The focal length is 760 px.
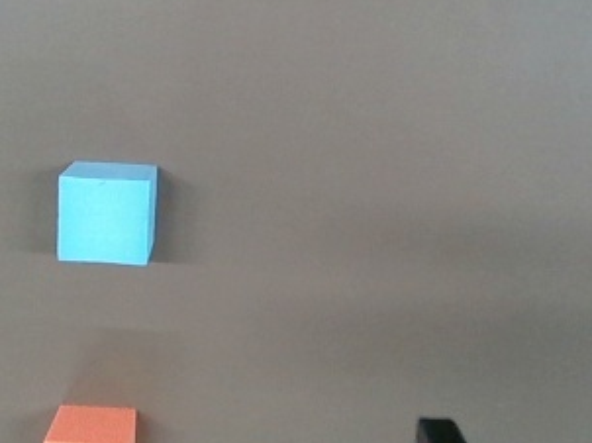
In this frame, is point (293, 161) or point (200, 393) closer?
point (293, 161)

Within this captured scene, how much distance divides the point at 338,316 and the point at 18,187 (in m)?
0.264

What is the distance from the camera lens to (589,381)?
64.0 centimetres

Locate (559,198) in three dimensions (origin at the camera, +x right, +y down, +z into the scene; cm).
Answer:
(20.3, -1.8, 60.0)

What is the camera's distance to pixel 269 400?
0.617m

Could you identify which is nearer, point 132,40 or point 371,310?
point 132,40

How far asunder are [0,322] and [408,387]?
0.325m

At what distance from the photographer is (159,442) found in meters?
0.618

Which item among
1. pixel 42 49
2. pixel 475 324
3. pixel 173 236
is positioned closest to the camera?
pixel 42 49

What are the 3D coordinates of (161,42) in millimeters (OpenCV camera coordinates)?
(-98, -131, 540)

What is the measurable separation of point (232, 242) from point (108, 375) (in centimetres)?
14.5

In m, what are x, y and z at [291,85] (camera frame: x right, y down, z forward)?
(-0.004, -0.101, 0.557)

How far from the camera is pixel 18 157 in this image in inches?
21.65

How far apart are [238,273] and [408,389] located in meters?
0.168

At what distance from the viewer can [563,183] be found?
59.7 cm

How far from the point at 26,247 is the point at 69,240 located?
0.288 ft

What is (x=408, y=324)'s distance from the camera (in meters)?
0.612

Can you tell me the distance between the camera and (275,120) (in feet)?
1.845

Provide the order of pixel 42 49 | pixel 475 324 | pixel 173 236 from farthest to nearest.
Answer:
pixel 475 324
pixel 173 236
pixel 42 49

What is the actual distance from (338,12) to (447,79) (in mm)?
97

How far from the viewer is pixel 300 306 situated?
60.0cm

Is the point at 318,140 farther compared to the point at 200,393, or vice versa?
the point at 200,393

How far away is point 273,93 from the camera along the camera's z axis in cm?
55.7
